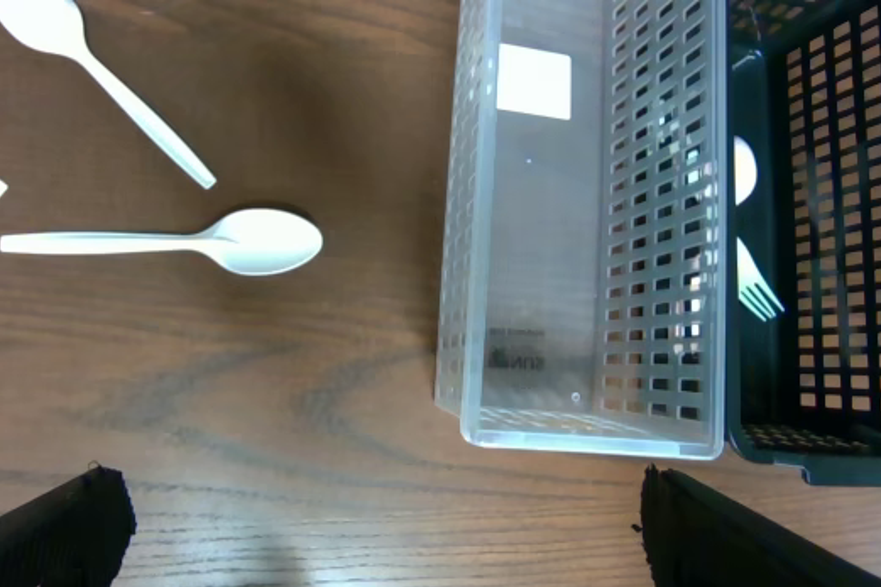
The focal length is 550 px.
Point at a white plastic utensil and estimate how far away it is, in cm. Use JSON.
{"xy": [264, 242], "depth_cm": 30.5}
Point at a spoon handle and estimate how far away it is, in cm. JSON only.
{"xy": [144, 117], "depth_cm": 30.5}
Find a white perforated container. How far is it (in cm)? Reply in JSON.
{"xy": [584, 296], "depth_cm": 34.7}
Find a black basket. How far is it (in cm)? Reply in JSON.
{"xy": [820, 408], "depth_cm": 33.2}
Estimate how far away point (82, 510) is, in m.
0.08
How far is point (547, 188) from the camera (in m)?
0.35
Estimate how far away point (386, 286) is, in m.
0.32
